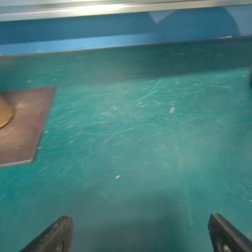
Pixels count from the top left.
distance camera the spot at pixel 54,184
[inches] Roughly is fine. 6 inches from the camera.
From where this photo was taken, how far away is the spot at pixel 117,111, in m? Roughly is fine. Estimated at 0.21 meters.
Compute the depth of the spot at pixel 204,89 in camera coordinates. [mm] It's 225 millimeters away.
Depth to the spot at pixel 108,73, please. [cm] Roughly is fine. It's 28 centimeters away.
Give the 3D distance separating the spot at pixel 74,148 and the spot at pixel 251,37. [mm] 459 millimeters or so.
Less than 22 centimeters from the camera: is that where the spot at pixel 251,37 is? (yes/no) no
